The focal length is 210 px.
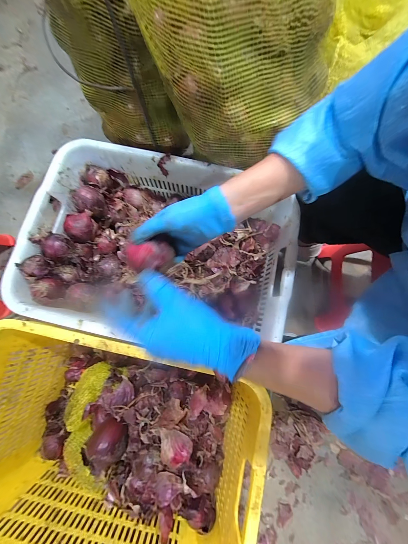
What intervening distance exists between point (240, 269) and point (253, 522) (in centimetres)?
50.8

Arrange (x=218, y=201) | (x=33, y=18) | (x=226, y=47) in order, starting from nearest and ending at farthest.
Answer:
1. (x=218, y=201)
2. (x=226, y=47)
3. (x=33, y=18)

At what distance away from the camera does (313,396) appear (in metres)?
0.200

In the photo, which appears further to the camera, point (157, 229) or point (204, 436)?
point (204, 436)

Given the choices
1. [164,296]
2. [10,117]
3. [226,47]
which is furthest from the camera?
[10,117]

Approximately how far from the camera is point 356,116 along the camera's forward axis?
0.218m

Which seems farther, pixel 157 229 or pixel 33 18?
pixel 33 18

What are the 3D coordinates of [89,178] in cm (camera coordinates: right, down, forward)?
(-29.7, -24.5, 54.9)

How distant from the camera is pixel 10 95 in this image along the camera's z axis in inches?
35.63

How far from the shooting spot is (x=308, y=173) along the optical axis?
10.44 inches

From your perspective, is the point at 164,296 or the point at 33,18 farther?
the point at 33,18

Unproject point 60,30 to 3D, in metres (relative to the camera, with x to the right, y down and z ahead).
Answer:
(-0.311, -0.526, 0.461)

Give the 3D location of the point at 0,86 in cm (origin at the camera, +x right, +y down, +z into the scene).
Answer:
(-87.3, -79.9, 91.3)

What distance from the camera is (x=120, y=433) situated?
20.05 inches

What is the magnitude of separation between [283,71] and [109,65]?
37.6 centimetres

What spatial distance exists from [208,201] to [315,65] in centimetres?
43.2

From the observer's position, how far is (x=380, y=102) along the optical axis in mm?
197

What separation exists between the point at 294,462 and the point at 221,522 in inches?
11.64

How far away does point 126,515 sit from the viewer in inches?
19.49

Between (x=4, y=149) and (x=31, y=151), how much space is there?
0.341 ft

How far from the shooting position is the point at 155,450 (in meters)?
0.484

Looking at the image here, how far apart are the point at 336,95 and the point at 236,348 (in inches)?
11.97

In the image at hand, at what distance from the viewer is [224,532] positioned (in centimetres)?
43.5
